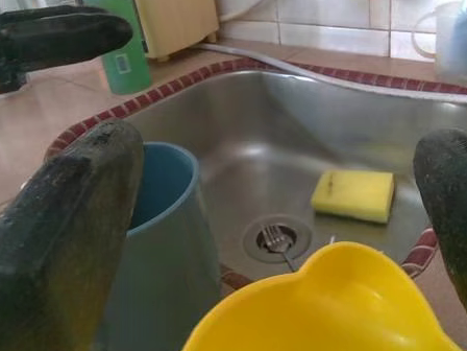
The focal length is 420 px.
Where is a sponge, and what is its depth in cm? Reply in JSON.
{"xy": [347, 192], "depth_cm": 53.6}
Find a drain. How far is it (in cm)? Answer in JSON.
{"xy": [298, 234], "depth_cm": 52.7}
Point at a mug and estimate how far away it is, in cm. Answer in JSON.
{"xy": [463, 56], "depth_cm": 44.9}
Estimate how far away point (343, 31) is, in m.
0.61
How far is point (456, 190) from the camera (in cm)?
8.0
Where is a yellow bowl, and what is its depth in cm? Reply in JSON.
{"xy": [349, 314], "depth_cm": 15.3}
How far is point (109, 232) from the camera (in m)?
0.08
